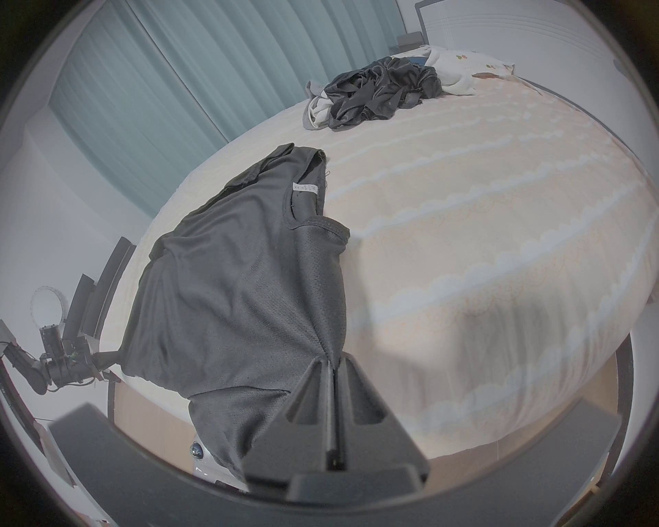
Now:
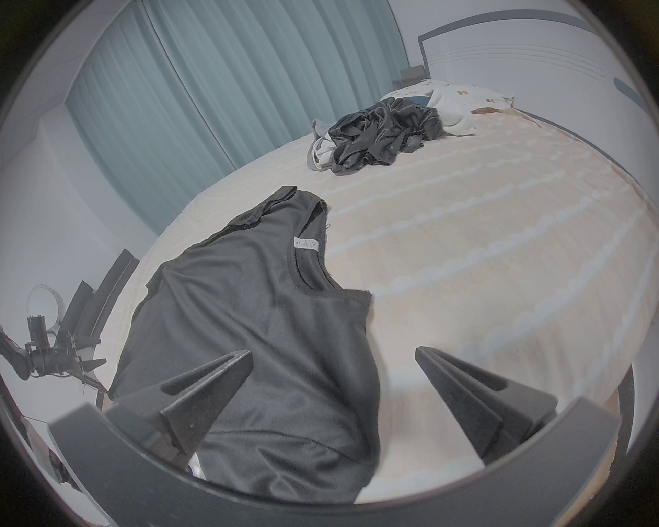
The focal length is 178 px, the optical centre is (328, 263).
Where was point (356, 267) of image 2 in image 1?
[358, 204]
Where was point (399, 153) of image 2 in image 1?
[397, 109]
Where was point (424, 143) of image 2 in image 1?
[423, 101]
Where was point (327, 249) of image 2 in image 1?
[327, 193]
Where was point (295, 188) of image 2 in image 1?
[292, 145]
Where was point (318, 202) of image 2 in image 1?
[316, 152]
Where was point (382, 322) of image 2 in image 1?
[388, 249]
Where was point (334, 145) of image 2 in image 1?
[330, 102]
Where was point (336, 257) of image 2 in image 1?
[337, 198]
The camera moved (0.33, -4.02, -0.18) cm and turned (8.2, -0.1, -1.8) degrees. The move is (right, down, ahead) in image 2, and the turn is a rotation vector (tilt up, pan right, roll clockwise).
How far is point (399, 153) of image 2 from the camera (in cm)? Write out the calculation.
Match in image 1: (397, 109)
Lens distortion: too large to triangulate
Estimated depth ≈ 34.9 cm
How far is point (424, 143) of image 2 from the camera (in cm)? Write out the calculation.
Match in image 1: (423, 101)
Lens distortion: too large to triangulate
Estimated depth ≈ 35.0 cm
